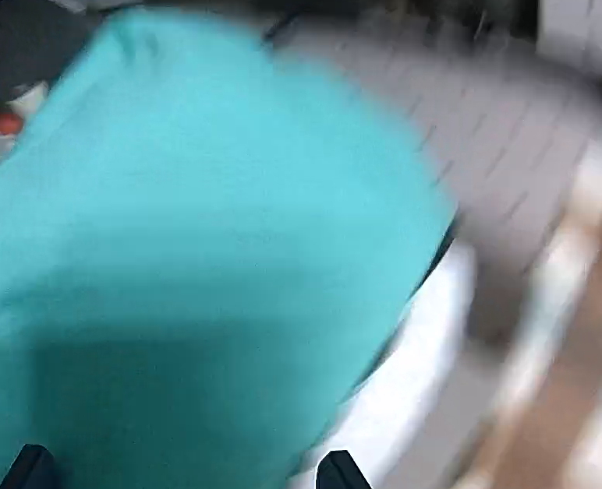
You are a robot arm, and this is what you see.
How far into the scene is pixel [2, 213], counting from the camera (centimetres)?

19.4 cm

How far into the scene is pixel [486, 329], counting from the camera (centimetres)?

37.1 cm

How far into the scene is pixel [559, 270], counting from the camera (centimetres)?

33.3 cm

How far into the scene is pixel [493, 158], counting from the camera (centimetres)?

103.6 cm

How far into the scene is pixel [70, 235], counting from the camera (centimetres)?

18.7 cm

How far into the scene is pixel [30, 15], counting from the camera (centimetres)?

113.2 cm

